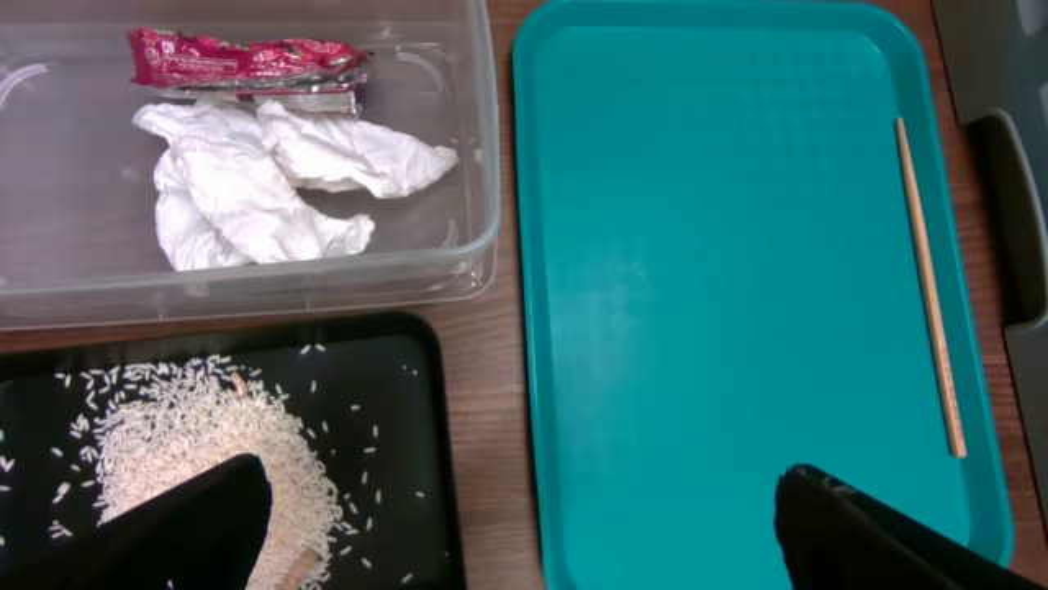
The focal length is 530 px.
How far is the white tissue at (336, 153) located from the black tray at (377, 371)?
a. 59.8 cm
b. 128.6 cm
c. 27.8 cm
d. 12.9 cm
d
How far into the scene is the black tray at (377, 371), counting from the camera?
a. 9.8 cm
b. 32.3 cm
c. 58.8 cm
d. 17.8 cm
b
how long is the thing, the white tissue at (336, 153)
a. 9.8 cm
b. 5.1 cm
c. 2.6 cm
a
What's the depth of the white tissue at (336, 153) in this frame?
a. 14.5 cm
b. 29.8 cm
b
